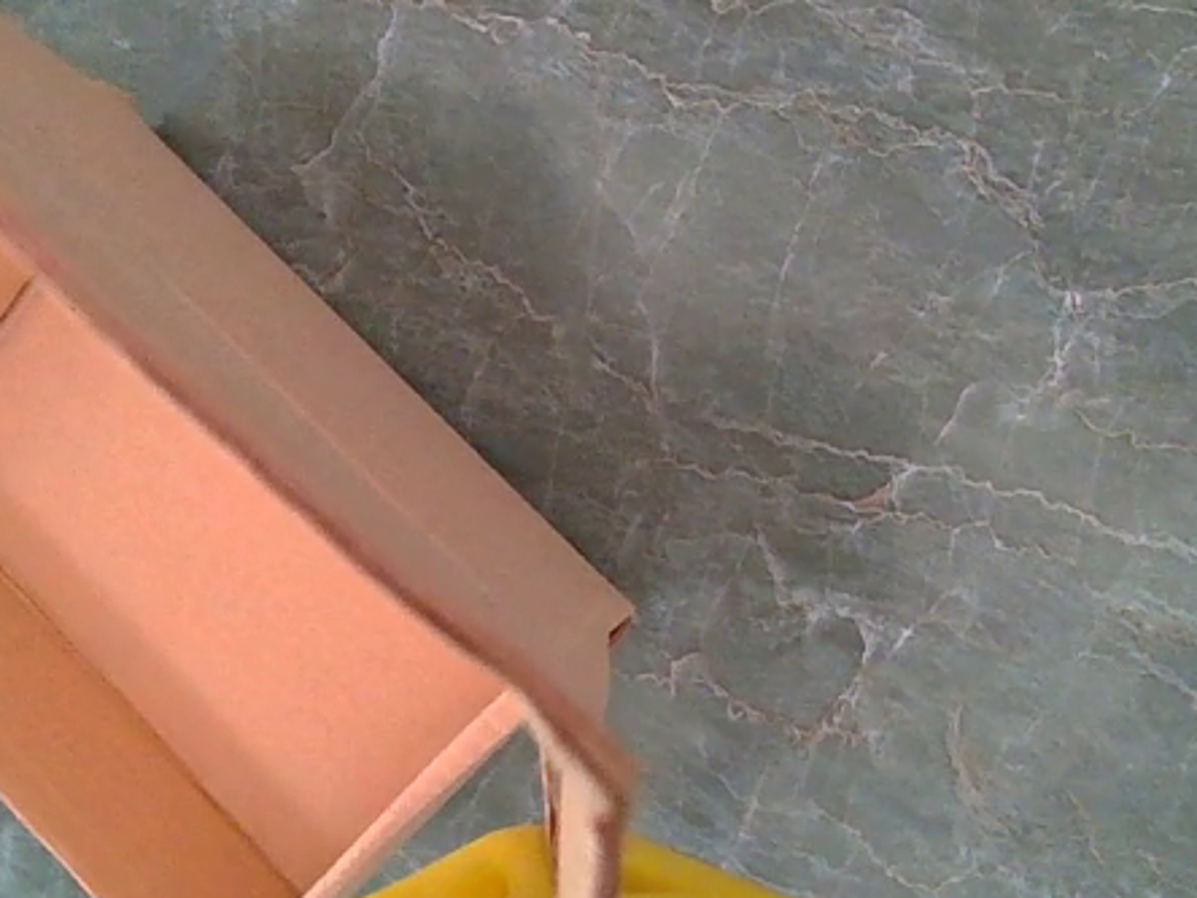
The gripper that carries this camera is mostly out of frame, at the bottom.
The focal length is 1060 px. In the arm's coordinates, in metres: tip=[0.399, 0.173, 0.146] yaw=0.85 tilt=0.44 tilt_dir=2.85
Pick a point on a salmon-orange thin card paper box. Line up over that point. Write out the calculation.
Salmon-orange thin card paper box: pixel (9, 451)
Spot straight below the gripper: (683, 623)
Gap right in the image ~ -0.147 m
Gap up in the image ~ 0.034 m
Image right, in the arm's axes = (cos(yaw), sin(yaw)) = (cos(0.85), sin(0.85)) = (0.660, 0.751)
Image up, in the arm's axes = (-sin(yaw), cos(yaw)) = (-0.751, 0.660)
Move = gap right * image right + gap up * image up = -0.147 * (0.660, 0.751) + 0.034 * (-0.751, 0.660) = (-0.123, -0.088) m
Goal = tip + move = (0.399, 0.173) + (-0.123, -0.088) = (0.276, 0.085) m
Length of the move = sqrt((-0.123)**2 + (-0.088)**2) = 0.151 m
Lined up before the move (within 0.02 m)? 0.151 >= 0.02, so no
